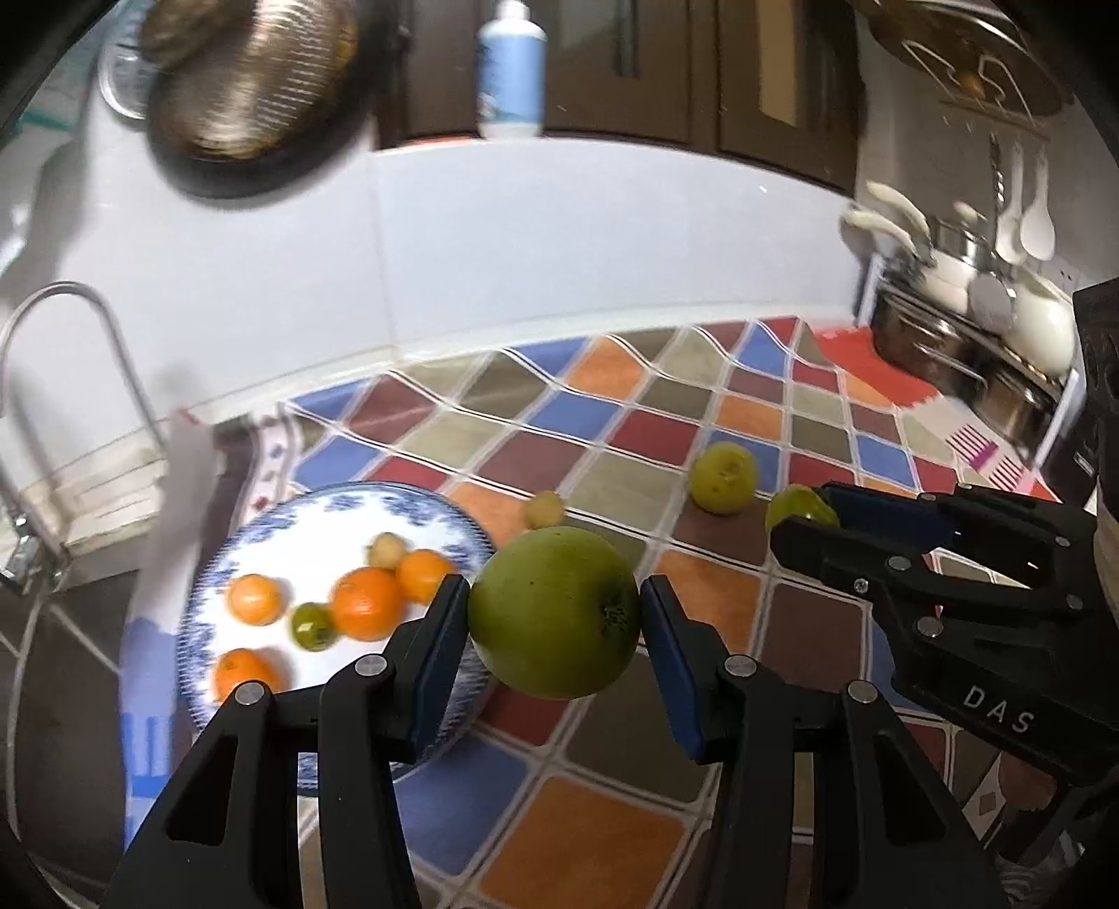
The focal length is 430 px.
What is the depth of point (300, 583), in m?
0.23
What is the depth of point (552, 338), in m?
0.42
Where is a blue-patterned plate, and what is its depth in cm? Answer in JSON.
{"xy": [312, 538], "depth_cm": 26.1}
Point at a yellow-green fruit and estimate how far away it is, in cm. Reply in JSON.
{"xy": [724, 475], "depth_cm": 25.9}
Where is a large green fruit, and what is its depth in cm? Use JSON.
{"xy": [553, 613], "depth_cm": 9.4}
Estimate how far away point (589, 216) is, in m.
0.37
